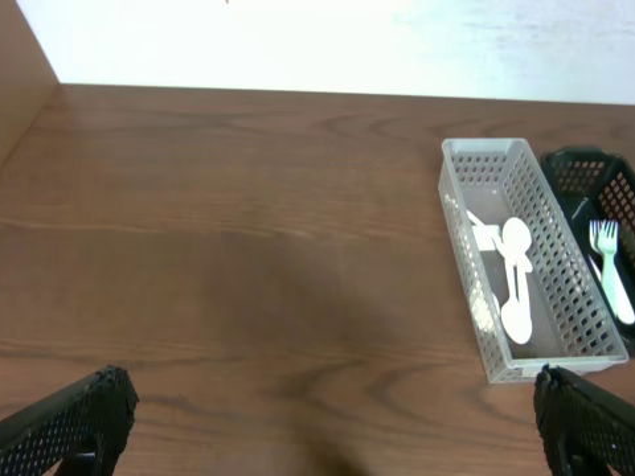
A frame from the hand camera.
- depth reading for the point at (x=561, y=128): 30 in
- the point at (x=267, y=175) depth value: 27 in
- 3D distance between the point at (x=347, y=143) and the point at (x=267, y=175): 6 in
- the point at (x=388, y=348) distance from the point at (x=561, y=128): 22 in
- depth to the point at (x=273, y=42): 30 in
